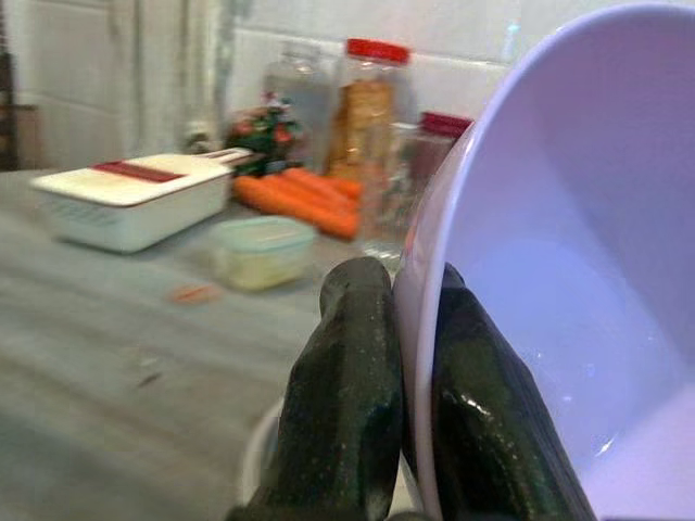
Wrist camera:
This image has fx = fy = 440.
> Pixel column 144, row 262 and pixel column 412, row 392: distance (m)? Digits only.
0.388
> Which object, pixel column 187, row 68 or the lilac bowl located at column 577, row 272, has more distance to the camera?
pixel column 187, row 68
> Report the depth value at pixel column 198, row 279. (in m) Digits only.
0.383
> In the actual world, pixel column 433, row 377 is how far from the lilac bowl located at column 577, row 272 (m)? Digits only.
0.090
